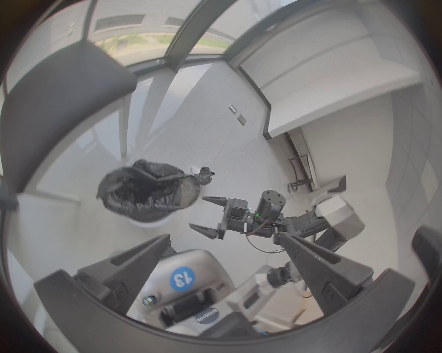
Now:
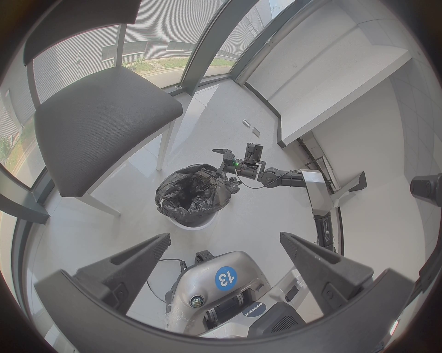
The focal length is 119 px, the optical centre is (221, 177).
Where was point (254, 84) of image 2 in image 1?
[248, 70]
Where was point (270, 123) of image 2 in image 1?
[259, 112]
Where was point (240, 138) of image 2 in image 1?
[223, 124]
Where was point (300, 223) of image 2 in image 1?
hidden
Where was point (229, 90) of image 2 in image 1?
[220, 72]
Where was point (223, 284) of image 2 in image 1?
[179, 284]
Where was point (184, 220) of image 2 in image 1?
[133, 215]
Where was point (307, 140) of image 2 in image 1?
[294, 136]
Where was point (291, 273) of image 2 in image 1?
[254, 278]
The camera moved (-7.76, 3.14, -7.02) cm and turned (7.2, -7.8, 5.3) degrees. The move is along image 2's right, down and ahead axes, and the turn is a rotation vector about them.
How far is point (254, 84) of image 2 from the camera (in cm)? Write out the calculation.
In image 1: (248, 70)
Lens distortion: too large to triangulate
Estimated depth ≈ 214.4 cm
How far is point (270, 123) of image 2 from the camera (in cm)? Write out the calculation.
In image 1: (259, 112)
Lens distortion: too large to triangulate
Estimated depth ≈ 195.4 cm
